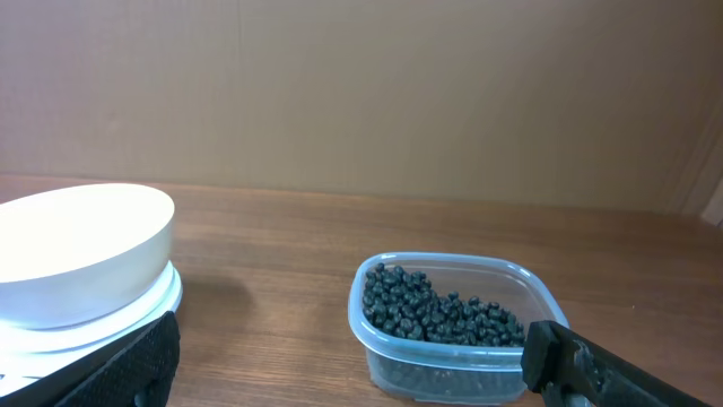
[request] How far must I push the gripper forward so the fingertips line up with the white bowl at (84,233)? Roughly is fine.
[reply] About 25 cm.
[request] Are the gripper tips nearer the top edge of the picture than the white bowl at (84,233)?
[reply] No.
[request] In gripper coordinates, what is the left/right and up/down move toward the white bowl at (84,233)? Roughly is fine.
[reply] It's 28 cm left and 11 cm down.
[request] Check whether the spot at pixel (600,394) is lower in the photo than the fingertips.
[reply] Yes.
